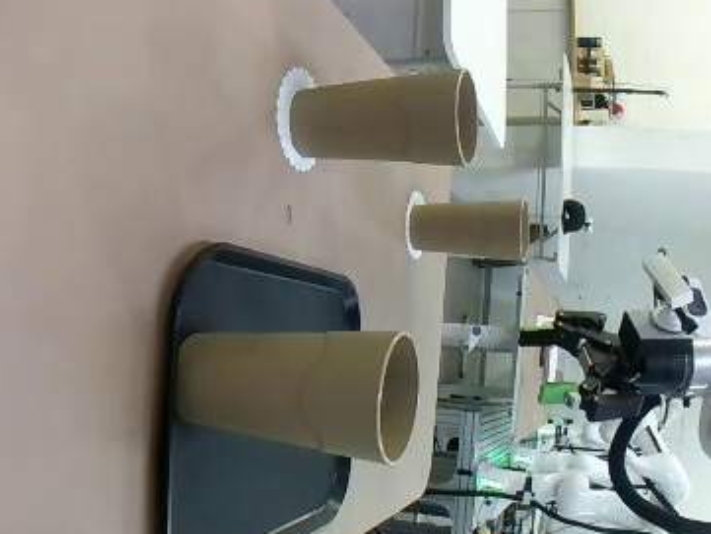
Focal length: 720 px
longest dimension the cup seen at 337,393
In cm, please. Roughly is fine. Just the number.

17

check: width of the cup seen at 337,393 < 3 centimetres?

No

